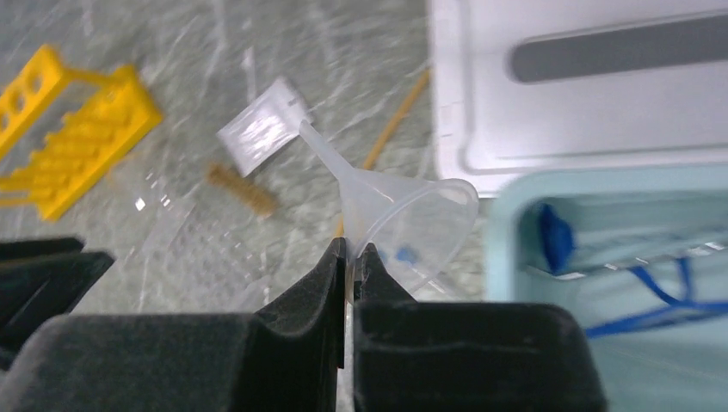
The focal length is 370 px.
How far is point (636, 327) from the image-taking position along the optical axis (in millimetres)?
299

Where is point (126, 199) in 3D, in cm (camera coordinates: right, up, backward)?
(-29.5, 0.9, -46.6)

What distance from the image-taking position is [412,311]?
3.4 centimetres

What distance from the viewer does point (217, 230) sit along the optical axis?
426mm

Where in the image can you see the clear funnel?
[404, 213]

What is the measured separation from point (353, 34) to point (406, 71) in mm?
65

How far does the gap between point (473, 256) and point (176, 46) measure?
39.3cm

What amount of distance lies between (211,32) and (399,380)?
0.457 meters

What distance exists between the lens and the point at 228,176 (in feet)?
1.360

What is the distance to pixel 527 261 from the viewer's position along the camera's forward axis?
0.299 metres

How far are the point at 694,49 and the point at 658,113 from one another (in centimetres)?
4.9

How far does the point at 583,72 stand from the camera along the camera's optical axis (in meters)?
0.284

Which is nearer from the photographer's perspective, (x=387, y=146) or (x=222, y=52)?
(x=387, y=146)

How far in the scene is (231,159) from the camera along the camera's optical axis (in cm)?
41.1

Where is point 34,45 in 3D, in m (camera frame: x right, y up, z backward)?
(-0.429, 0.210, -0.489)

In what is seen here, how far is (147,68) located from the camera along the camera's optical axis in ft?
1.429

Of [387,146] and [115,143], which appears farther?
[115,143]

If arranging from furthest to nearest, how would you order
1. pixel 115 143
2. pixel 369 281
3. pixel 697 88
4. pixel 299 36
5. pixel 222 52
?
pixel 115 143 → pixel 222 52 → pixel 299 36 → pixel 697 88 → pixel 369 281
